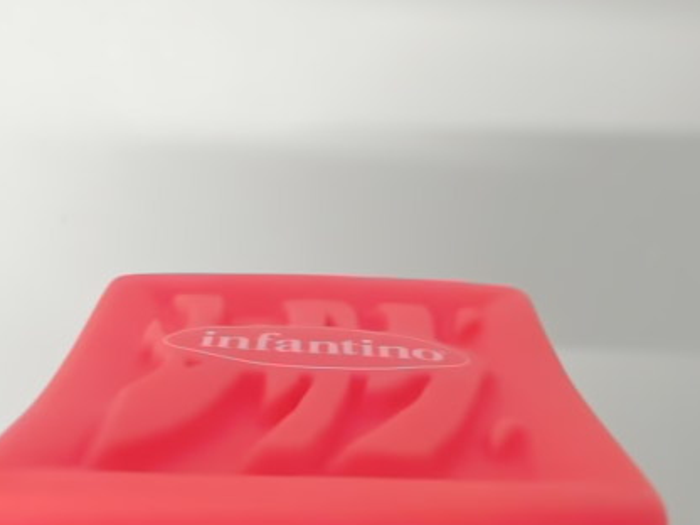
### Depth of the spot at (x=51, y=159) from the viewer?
Maybe 21.8 centimeters.

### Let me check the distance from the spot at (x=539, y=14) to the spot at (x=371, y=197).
About 6.0 centimeters, straight-line.

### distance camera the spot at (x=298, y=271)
Maybe 22.7 centimeters.

